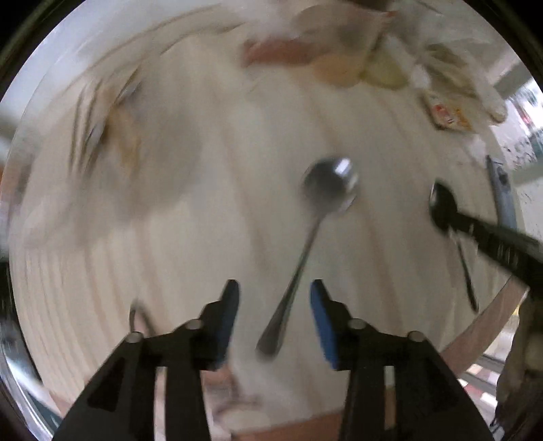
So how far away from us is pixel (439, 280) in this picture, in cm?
It's roughly 13 cm from the lens.

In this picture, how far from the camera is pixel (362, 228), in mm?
Roughly 141 mm from the viewpoint.

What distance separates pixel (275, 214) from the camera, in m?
The camera is 0.14 m from pixel (275, 214).

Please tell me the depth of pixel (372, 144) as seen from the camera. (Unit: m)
0.15 m from the camera.

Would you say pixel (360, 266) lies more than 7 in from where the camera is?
no

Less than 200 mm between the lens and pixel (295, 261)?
yes

